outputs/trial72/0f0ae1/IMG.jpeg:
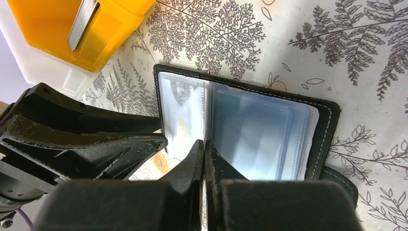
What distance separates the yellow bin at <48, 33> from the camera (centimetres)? 20.7 centimeters
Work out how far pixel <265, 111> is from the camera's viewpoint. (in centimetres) 14.1 centimeters
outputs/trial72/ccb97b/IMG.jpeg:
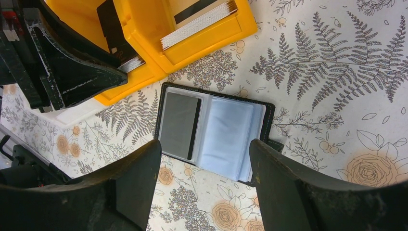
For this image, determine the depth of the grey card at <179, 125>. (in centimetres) 28.8 centimeters
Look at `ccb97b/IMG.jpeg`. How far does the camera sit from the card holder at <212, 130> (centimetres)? 26.5 centimeters
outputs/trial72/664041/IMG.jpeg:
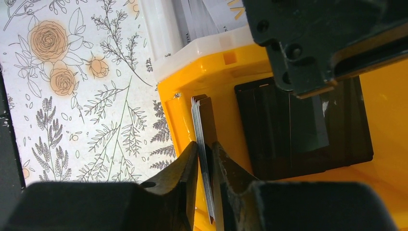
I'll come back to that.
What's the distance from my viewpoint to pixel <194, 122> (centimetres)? 13.4 centimeters
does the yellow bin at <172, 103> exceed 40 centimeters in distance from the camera no
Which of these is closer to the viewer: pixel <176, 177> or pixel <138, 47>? pixel <176, 177>
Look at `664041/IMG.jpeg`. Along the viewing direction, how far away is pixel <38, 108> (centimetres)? 20.7 centimeters
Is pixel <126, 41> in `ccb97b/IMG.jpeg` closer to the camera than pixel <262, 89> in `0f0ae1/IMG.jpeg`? no
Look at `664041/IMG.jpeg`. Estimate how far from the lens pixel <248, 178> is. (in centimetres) 8.0 centimeters
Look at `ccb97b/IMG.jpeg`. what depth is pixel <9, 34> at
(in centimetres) 15.6 centimeters
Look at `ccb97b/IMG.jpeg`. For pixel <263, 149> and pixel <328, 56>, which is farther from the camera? pixel <328, 56>
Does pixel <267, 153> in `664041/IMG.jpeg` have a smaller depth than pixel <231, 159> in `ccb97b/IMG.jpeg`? yes
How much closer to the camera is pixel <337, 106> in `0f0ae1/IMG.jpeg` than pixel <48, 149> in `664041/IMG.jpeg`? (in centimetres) 9.8 centimeters
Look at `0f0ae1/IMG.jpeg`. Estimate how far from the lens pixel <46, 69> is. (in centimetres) 29.9 centimeters
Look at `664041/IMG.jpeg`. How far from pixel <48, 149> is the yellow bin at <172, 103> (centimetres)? 15.2 centimeters
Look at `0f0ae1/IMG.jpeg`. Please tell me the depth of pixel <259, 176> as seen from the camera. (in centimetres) 16.2 centimeters
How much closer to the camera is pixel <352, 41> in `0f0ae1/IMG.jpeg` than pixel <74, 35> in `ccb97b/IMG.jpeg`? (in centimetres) 12.3 centimeters
